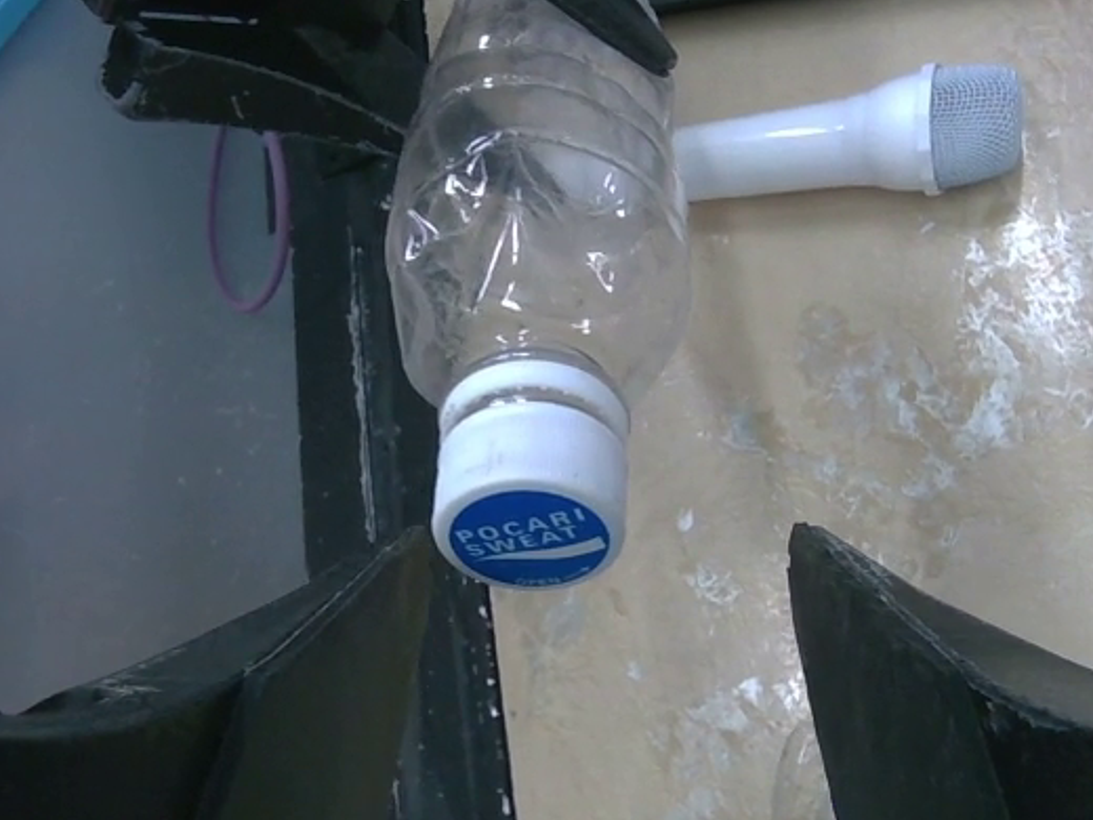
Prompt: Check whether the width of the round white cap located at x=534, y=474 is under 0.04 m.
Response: yep

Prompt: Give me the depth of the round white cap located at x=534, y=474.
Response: 0.116 m

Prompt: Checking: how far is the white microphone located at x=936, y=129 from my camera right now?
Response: 0.305 m

